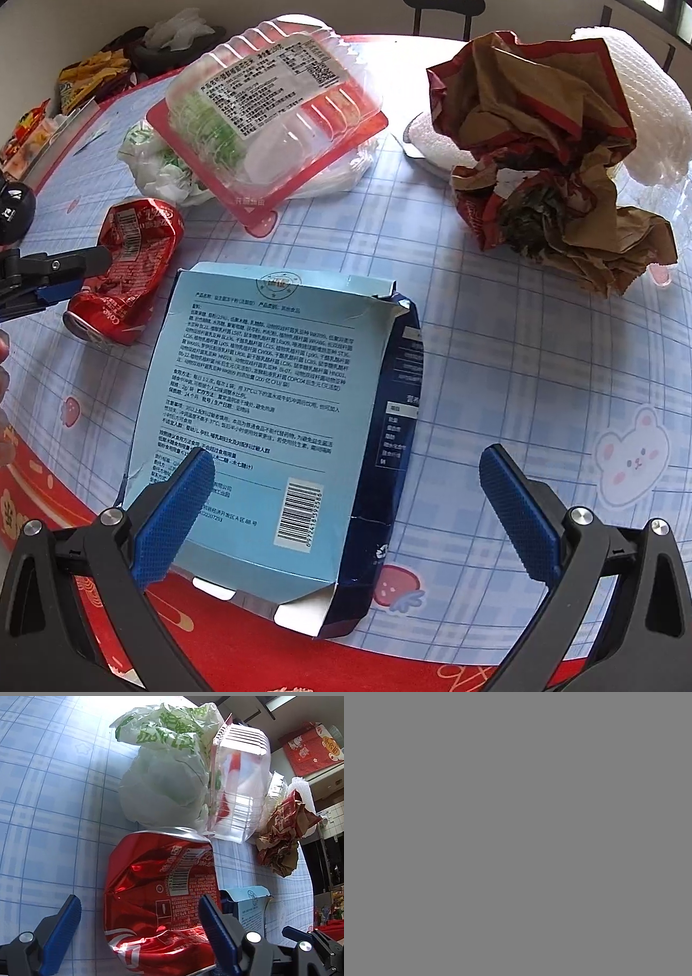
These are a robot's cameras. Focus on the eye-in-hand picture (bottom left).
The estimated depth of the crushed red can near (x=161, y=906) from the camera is 11.9cm.
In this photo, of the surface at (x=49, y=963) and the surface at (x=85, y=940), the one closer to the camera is the surface at (x=49, y=963).
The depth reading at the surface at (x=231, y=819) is 19.9cm.
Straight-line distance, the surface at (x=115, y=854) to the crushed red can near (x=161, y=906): 4.4cm.
